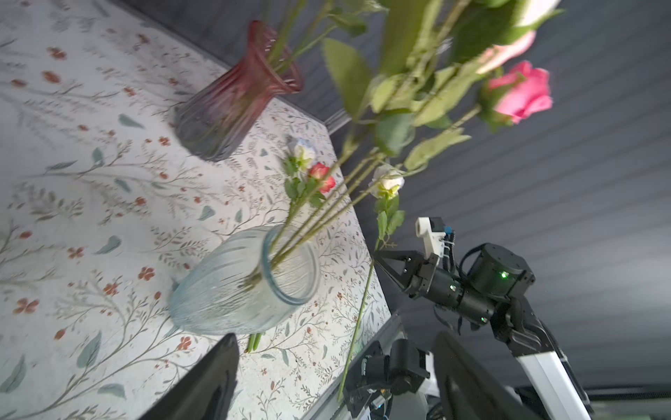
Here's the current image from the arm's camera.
Operator: Tell me the distance from the camera to the spot at [568, 182].
Robot: From where the picture was taken, the spot at [568, 182] is about 61.3 centimeters away.
Operator: distance camera the spot at [83, 402]
Robot: The spot at [83, 402] is at a depth of 22.2 centimeters.
Operator: What's the z-distance of the spot at [474, 238] from the camera?
Robot: Measured from the camera, the spot at [474, 238] is 72.4 centimeters away.
